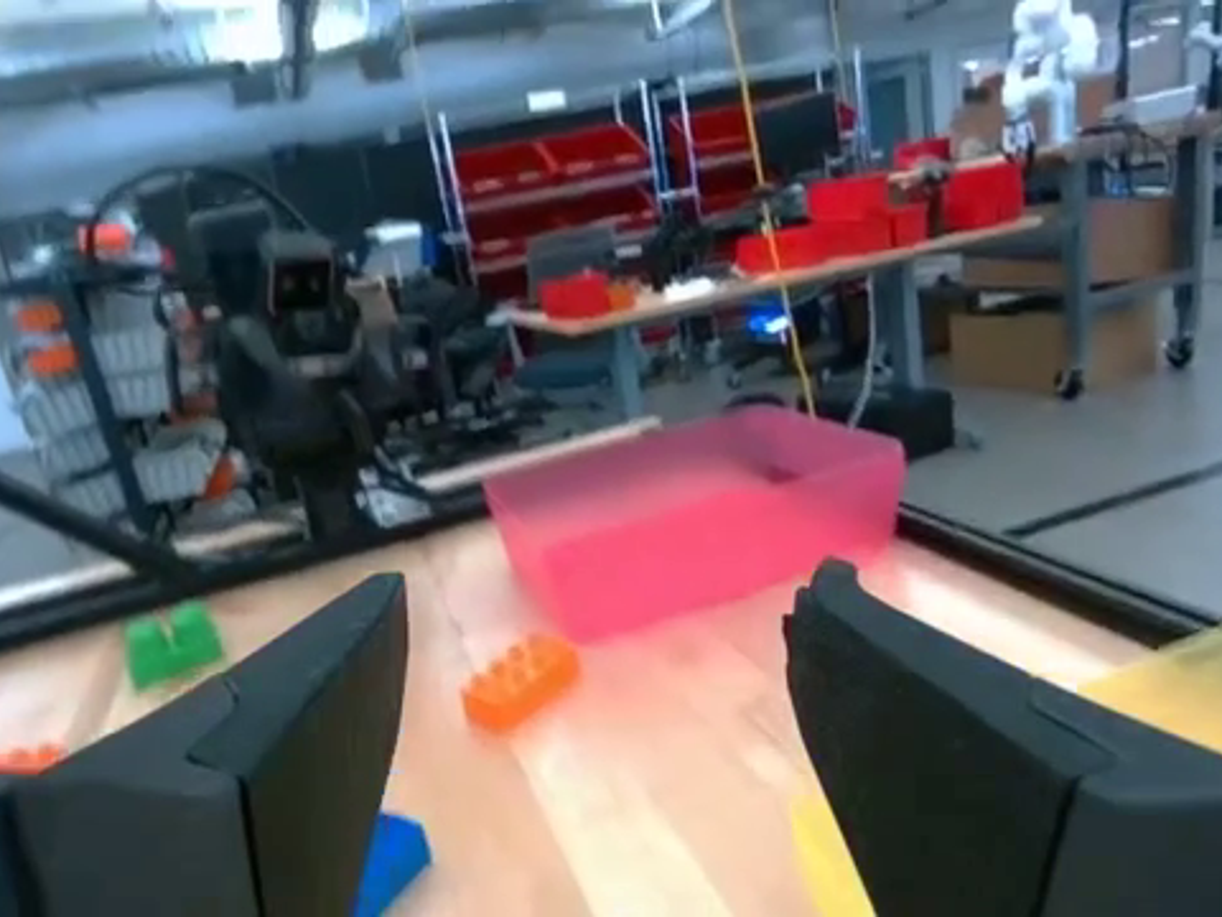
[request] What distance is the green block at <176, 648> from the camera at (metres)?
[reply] 0.560 metres from the camera.
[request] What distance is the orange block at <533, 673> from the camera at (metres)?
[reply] 0.443 metres from the camera.
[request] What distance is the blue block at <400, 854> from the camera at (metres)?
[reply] 0.334 metres from the camera.
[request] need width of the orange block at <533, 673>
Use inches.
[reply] My estimate is 1.4 inches.
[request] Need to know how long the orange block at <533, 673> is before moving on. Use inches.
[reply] close to 2.6 inches
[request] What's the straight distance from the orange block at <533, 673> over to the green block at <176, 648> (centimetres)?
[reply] Around 26.7 centimetres.
